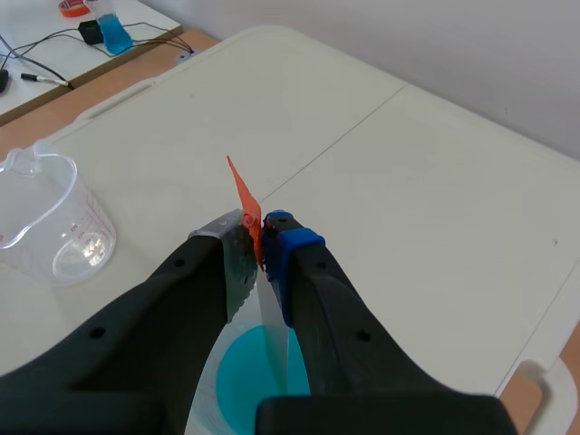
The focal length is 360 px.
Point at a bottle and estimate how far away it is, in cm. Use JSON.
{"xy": [118, 41], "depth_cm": 89.5}
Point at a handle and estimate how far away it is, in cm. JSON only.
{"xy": [143, 85], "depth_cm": 49.0}
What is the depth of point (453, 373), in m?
0.26
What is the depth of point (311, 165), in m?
0.38
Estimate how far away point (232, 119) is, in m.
0.43
